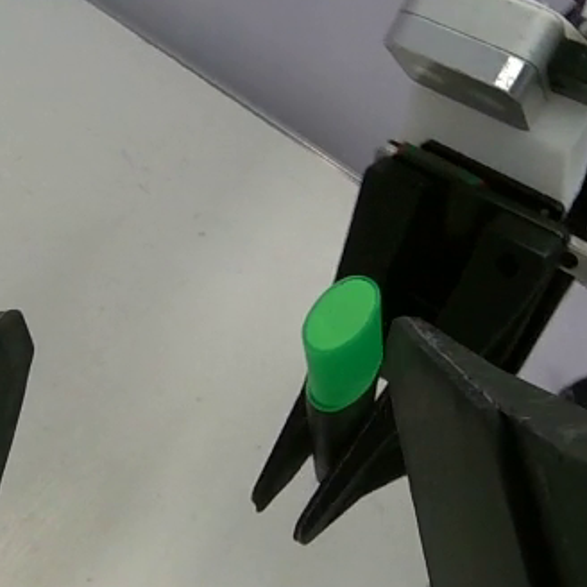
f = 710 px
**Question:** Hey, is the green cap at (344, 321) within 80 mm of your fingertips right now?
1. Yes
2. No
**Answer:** 1

